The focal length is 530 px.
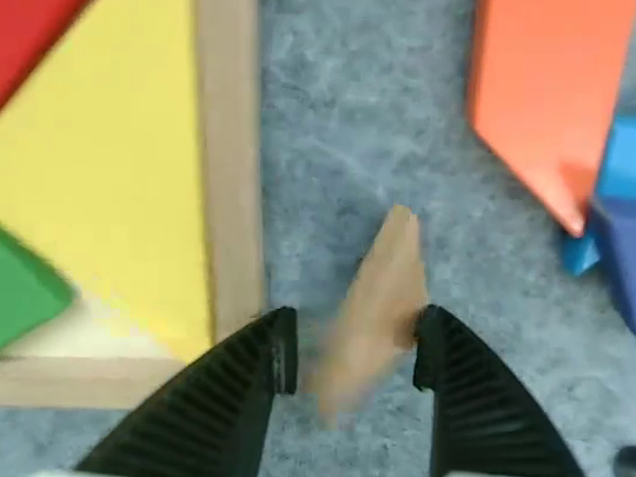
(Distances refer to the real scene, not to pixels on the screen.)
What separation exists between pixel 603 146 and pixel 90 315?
11.8 centimetres

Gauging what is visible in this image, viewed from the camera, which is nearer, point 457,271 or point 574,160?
point 574,160

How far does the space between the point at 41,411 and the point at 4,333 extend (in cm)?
3.8

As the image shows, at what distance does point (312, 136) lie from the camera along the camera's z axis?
0.359ft

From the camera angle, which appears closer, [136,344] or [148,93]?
[148,93]

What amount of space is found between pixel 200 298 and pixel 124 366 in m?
0.032

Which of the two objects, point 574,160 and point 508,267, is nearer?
point 574,160

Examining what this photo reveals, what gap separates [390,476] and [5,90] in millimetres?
138

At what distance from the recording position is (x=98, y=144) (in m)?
0.102

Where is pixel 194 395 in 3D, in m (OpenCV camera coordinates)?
(-0.021, 0.027, 0.094)

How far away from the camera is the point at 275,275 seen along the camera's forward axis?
12.6 cm

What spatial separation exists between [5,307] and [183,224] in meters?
0.047

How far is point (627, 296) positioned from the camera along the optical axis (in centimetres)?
11.1

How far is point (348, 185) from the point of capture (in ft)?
0.375

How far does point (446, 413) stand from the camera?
3.53 inches

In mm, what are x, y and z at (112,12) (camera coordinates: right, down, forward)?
(-35, -39, 91)

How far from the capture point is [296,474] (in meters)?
0.159

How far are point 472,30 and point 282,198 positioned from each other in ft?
0.168

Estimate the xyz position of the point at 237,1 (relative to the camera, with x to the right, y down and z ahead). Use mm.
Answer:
(-14, -40, 90)

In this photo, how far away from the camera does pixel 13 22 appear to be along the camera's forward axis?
92 millimetres

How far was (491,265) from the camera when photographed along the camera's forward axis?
0.122 metres
